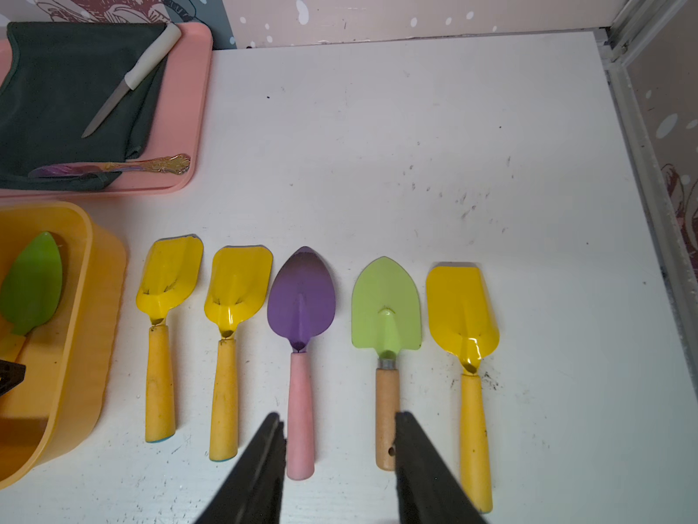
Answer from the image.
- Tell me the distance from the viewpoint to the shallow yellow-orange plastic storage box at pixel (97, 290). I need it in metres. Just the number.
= 0.284
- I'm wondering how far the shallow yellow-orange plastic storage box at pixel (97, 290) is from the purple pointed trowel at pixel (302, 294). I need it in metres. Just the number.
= 0.207
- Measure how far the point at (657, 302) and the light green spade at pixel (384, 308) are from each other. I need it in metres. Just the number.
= 0.287
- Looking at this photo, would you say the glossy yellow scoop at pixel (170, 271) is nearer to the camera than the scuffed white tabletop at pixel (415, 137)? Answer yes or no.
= yes
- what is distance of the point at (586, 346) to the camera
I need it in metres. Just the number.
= 0.313
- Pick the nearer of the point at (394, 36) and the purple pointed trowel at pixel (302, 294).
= purple pointed trowel at pixel (302, 294)
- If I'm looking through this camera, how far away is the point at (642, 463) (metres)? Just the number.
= 0.284
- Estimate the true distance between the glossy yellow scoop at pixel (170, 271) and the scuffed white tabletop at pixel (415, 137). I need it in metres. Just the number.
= 0.335
